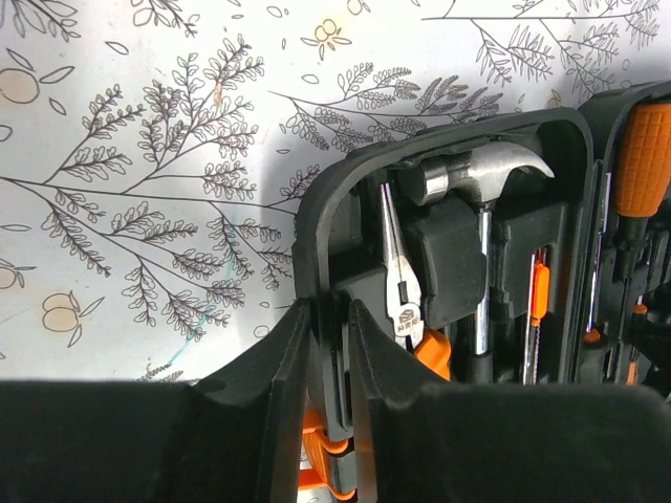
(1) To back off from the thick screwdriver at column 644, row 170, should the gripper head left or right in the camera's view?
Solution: left
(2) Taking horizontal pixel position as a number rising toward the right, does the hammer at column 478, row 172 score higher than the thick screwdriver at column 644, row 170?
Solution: no
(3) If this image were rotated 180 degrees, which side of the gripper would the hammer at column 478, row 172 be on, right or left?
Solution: left
